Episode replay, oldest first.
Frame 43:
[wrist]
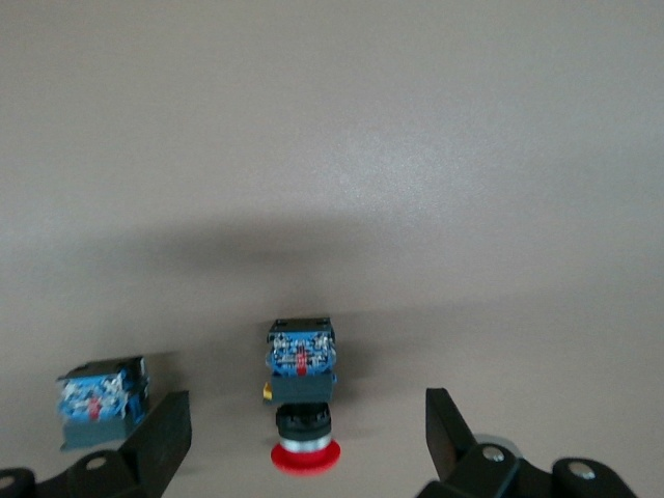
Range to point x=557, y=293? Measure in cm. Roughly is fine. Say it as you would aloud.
Twenty-three centimetres.
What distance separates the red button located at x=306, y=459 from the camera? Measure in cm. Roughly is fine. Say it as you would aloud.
Twenty-one centimetres.
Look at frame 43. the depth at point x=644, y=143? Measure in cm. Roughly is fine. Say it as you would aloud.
Twenty-three centimetres.
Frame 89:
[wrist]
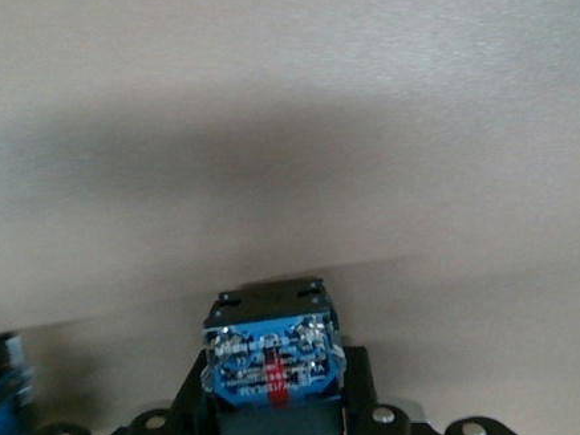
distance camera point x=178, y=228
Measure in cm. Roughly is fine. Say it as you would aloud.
Sixteen centimetres.
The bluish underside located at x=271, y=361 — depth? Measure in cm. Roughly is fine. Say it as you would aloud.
Fourteen centimetres.
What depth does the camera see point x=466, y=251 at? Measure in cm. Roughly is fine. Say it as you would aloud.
Sixteen centimetres.
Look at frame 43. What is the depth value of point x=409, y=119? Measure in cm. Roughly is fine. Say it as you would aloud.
Twenty-two centimetres.
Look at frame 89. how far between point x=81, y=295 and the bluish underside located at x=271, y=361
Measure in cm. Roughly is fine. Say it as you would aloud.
Seven centimetres.
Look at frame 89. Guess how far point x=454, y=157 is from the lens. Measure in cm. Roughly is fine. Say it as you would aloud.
Fifteen centimetres.
